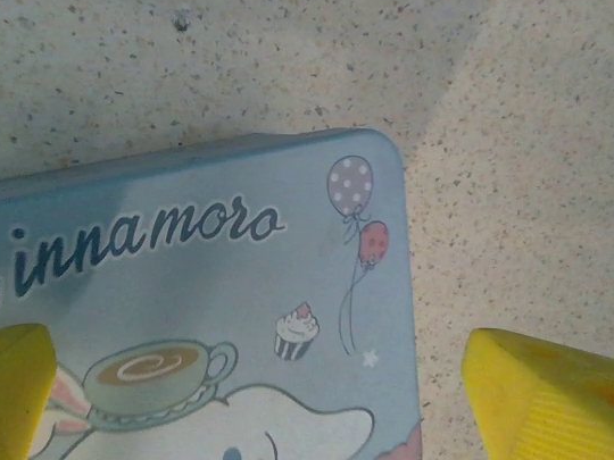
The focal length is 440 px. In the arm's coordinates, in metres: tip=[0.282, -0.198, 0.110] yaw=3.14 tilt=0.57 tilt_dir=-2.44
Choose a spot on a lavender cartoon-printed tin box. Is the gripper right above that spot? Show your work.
Lavender cartoon-printed tin box: pixel (217, 286)
Where the gripper would land: (219, 311)
Gap right in the image ≈ 0.000 m
Gap up in the image ≈ 0.006 m
Image right, in the arm's axes = (cos(yaw), sin(yaw)) = (cos(3.14), sin(3.14)) = (-1.000, 0.002)
Image up, in the arm's axes = (-sin(yaw), cos(yaw)) = (-0.002, -1.000)
Move = gap right × image right + gap up × image up = 0.000 × (-1.000, 0.002) + 0.006 × (-0.002, -1.000) = (0.000, -0.006) m
Goal = tip + move = (0.282, -0.198) + (0.000, -0.006) = (0.282, -0.204) m
Distance to move = √(0.000² + (-0.006)²) = 0.006 m
Lined up (within 0.02 m)? 0.006 < 0.02, so yes
